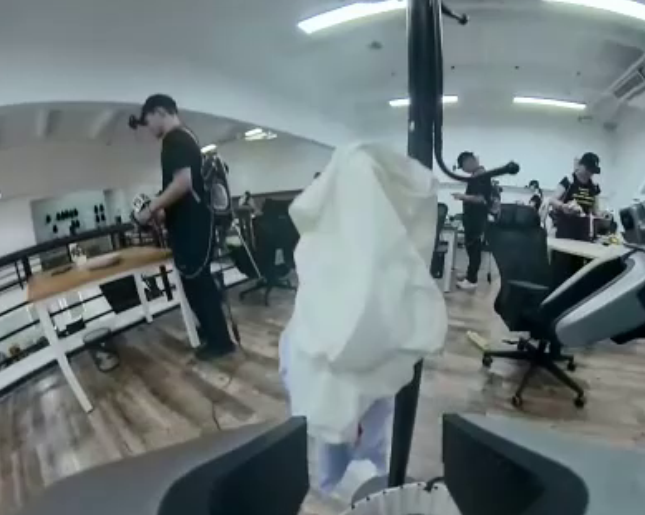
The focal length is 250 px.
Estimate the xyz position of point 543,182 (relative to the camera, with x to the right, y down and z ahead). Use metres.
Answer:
(4.083, -1.609, 3.625)

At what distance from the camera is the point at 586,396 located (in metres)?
0.775

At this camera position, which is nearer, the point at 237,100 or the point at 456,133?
the point at 237,100

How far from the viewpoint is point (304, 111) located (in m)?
3.999

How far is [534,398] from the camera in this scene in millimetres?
897

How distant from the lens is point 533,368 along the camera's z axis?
3.286 feet

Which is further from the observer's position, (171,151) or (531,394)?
(171,151)

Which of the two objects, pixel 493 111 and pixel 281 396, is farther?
pixel 493 111

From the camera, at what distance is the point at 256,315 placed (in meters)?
2.289

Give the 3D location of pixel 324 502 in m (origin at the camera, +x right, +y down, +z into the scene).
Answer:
(-0.036, 0.842, 0.632)

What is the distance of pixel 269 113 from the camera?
345.2 centimetres

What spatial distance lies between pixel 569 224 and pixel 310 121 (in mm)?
4021

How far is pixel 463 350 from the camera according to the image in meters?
1.447

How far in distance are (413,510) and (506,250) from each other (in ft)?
4.778

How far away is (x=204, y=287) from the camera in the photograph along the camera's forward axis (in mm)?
1606

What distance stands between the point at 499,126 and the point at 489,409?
5011mm

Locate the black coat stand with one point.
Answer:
(418, 17)

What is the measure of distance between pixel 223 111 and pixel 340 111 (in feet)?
8.701
